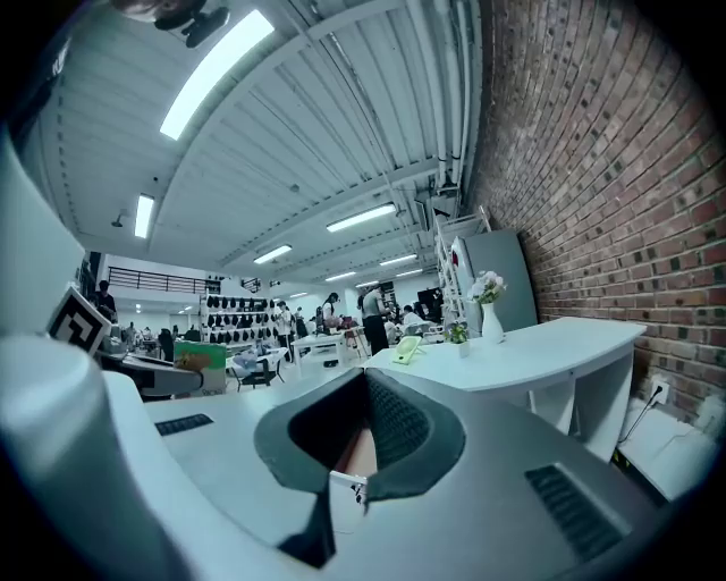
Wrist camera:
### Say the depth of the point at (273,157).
approximately 1.61 m

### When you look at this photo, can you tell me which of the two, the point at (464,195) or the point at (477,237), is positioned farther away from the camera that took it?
the point at (464,195)

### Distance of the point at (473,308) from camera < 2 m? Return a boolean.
true

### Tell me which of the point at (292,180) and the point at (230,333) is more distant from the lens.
the point at (230,333)

